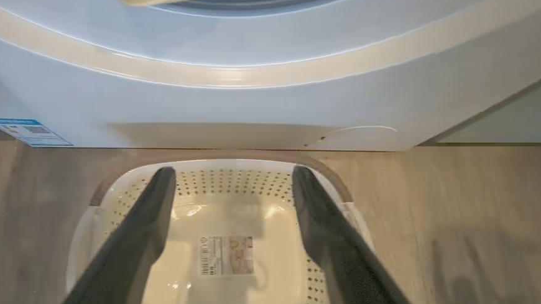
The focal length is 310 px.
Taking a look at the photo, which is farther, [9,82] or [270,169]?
[270,169]

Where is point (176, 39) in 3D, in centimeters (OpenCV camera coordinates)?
(-7.8, -9.4, 24.2)

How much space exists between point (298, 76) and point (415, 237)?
378 millimetres

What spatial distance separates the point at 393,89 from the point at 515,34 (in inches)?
3.86

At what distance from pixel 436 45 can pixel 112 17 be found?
25.0 centimetres

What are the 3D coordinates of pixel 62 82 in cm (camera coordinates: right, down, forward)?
(-20.0, -6.6, 26.7)

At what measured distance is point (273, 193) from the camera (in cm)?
45.1

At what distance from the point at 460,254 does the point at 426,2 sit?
45.6 centimetres

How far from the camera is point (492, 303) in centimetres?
51.0

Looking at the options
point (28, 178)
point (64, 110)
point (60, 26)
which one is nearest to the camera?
point (60, 26)

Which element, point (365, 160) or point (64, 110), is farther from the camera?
point (365, 160)

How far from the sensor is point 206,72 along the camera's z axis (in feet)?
0.92

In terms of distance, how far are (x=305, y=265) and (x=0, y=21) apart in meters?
0.46

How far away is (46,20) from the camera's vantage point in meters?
0.21

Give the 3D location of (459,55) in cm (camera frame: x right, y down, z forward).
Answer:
(15.0, -7.6, 24.9)

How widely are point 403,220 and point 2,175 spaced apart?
0.67 metres

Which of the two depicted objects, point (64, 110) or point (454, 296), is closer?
point (64, 110)

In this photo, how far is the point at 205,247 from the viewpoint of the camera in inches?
18.19

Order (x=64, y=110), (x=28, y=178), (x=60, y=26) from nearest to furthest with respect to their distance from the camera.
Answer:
(x=60, y=26) → (x=64, y=110) → (x=28, y=178)

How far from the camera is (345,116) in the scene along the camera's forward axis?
0.36m

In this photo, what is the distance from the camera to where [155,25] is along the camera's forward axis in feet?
0.74

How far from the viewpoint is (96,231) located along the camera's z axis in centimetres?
33.2

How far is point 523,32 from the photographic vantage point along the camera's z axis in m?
0.22
